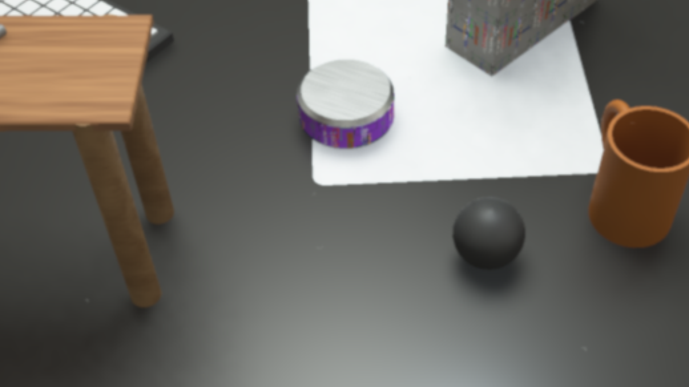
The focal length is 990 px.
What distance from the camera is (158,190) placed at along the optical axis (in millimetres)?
789

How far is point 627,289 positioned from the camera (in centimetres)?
75.8

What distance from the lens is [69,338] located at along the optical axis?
2.447 feet

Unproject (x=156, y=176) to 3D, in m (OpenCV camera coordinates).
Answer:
(-0.145, -0.013, 0.777)

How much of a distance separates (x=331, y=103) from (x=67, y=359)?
0.302 metres

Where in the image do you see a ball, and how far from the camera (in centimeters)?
(488, 233), 73.5 centimeters

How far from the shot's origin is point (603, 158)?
756 millimetres

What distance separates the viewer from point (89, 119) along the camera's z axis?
0.618 meters

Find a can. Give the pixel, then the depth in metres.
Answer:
[346,104], 0.851 metres

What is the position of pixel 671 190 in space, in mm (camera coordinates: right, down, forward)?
(247, -2, 735)

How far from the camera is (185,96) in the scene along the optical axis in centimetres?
91.5

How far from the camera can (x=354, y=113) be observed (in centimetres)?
84.3

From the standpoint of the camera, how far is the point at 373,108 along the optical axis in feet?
2.779
